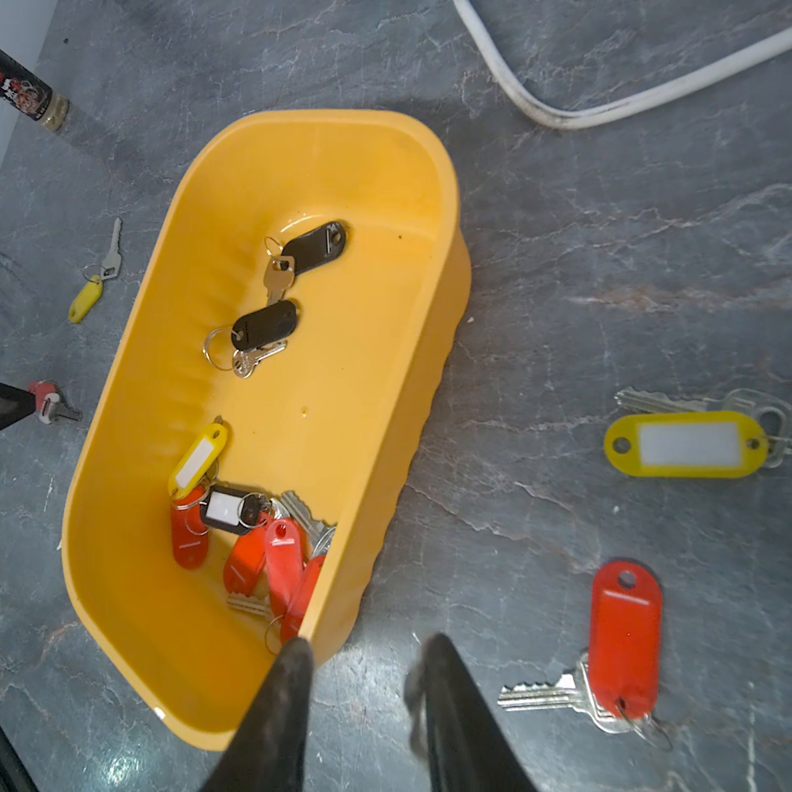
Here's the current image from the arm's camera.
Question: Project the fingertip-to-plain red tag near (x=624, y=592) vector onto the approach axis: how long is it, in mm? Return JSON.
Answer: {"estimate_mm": 53}

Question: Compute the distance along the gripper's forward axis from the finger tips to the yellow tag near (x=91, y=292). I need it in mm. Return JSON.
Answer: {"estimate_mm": 309}

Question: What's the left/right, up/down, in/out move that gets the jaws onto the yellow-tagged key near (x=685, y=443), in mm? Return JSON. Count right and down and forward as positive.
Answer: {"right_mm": 115, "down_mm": 0, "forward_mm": 75}

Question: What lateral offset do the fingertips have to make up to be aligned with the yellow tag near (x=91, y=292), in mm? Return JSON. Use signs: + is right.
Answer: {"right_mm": -238}

